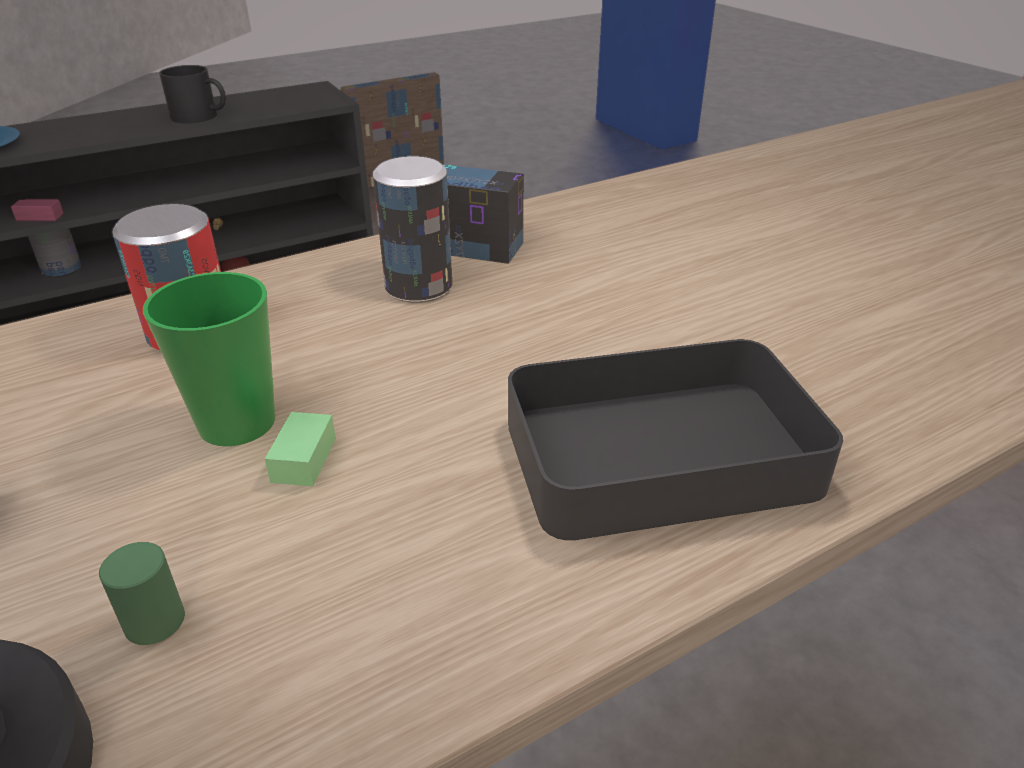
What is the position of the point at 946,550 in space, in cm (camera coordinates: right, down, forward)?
(84.3, 32.3, 156.7)

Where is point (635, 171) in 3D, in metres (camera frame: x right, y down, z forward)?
(0.490, -0.844, 3.206)

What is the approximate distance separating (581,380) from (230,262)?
4.713 feet

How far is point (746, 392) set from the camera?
0.65 meters

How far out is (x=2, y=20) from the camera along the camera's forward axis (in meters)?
3.51

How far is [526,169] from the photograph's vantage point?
322.6 centimetres

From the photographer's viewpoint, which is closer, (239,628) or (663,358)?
(239,628)

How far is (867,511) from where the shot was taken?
540mm

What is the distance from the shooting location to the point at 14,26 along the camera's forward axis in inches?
140.72

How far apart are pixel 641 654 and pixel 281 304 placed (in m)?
0.49

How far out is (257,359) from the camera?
1.860ft

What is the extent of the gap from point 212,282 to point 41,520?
197 mm

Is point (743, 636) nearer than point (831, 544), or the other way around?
point (831, 544)

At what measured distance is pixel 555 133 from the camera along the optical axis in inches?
141.04

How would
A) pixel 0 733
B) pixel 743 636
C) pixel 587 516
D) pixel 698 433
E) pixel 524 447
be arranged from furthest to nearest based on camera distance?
pixel 743 636 > pixel 698 433 > pixel 524 447 > pixel 587 516 > pixel 0 733

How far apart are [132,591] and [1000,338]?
0.71 meters

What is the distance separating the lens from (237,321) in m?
0.54
